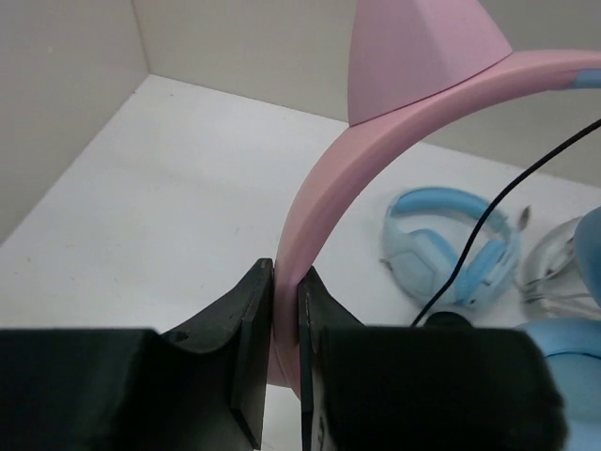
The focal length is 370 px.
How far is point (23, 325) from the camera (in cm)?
45.1
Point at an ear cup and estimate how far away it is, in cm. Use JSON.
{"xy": [483, 263], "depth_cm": 48.1}
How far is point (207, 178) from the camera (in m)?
0.619
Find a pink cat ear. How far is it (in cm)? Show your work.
Position in the image: (414, 47)
Edge pixels: (350, 62), (497, 62)
Span in the image = 497 - 350 = 147 px
Actual span ≈ 3.9 cm
Distance = focal length · actual span / span in the image = 370 · 3.9 / 147 = 9.8 cm
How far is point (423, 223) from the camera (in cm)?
62.2
